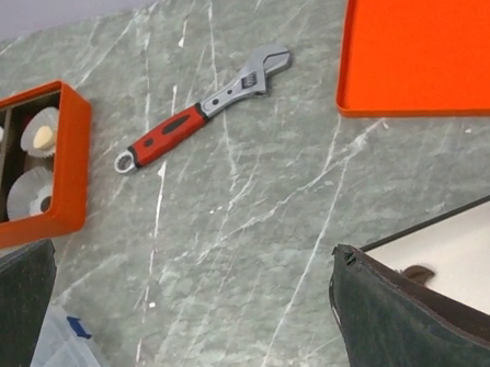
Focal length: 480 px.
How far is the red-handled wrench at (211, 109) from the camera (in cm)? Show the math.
True size ≈ 24.4 cm
Endpoints: (130, 173), (287, 50)
Size in pixels = √((287 − 130)² + (173 − 50)²) = 199 px
Distance from the camera = focal length × true size / size in pixels = 480 × 24.4 / 199 = 58.9 cm
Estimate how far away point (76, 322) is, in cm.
51.0
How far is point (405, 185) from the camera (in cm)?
46.4
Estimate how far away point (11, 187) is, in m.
0.633
